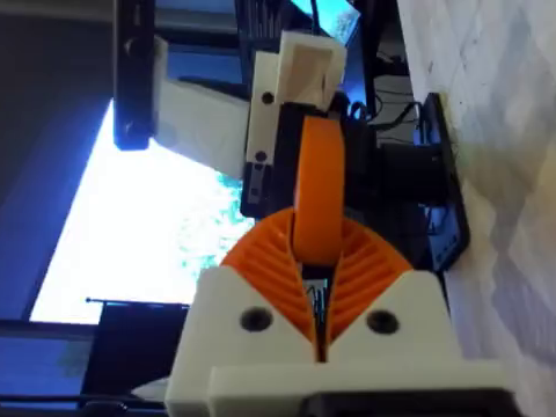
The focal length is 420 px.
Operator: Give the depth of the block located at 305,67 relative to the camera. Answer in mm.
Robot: 233 millimetres
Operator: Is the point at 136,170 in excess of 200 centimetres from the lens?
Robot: yes
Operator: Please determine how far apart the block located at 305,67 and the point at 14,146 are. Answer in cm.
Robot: 341.4 centimetres
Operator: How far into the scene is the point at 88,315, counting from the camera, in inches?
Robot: 101.7 inches
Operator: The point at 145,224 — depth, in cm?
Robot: 292.6 centimetres
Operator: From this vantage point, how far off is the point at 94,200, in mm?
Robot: 2969 millimetres
